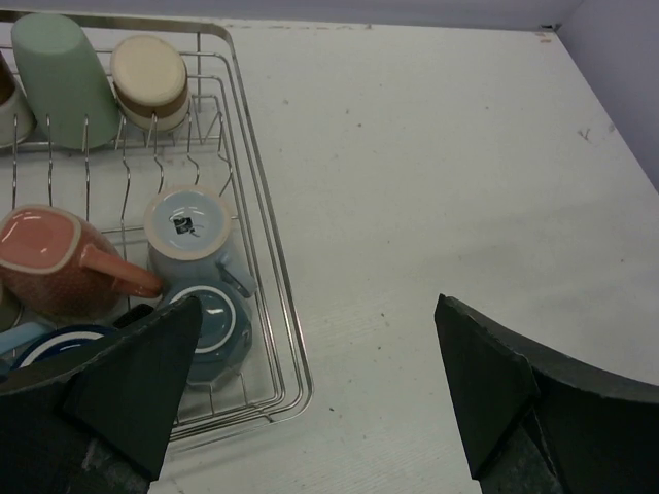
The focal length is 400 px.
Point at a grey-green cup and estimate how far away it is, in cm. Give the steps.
Location: (60, 69)
Opposite edges: (27, 94), (101, 65)
Size in pixels = √((101 - 27)² + (94 - 65)²) = 79 px
Actual size ≈ 6.8 cm
Distance from the camera = focal length · actual size / size in pixels = 400 · 6.8 / 79 = 34.4 cm
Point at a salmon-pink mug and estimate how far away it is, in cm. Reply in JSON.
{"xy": [60, 267], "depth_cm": 26.8}
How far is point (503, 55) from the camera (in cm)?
74.3
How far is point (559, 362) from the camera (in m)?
0.08
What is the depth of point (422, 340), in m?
0.47
